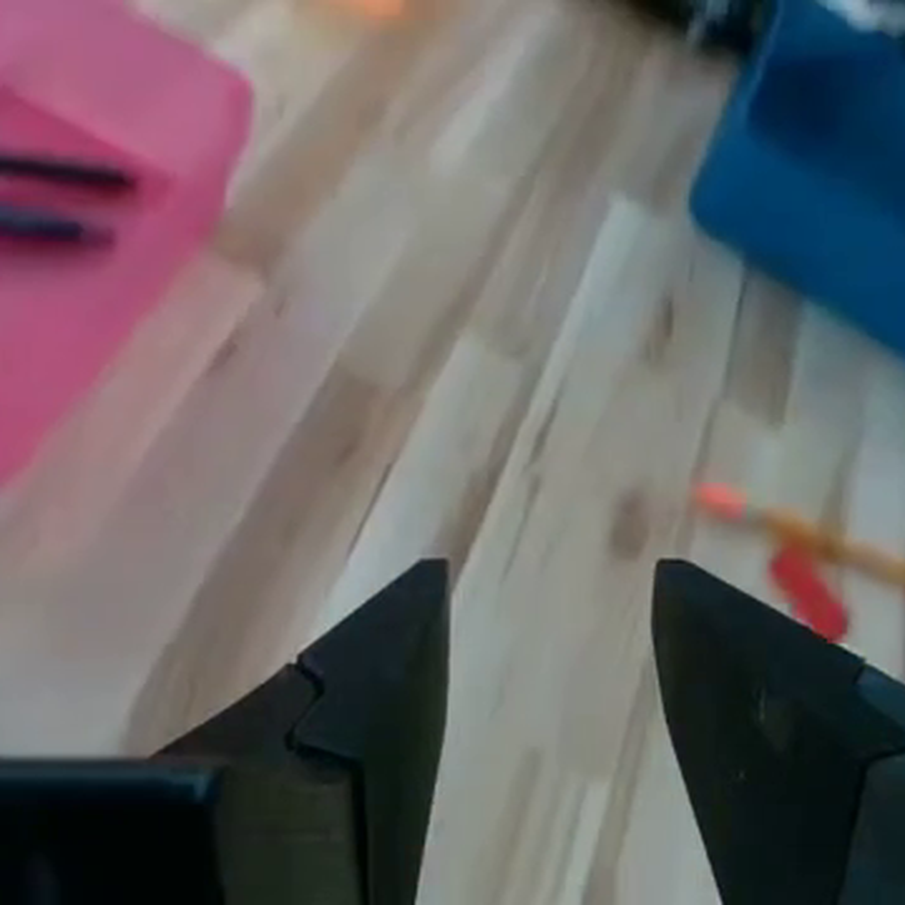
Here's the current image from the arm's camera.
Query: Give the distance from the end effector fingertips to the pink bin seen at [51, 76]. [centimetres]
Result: ~36.9 centimetres
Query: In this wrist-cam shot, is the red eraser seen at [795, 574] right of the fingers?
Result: Yes
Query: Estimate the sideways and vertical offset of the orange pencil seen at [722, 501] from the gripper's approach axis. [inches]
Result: Right by 4.0 inches; down by 3.9 inches
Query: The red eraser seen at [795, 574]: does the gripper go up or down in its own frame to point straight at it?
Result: Down
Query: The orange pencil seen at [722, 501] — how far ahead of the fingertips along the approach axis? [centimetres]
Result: ~27.0 centimetres
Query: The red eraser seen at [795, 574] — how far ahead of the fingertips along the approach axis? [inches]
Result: ~10.1 inches
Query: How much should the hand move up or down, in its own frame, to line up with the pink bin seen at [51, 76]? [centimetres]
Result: Up by 9.3 centimetres
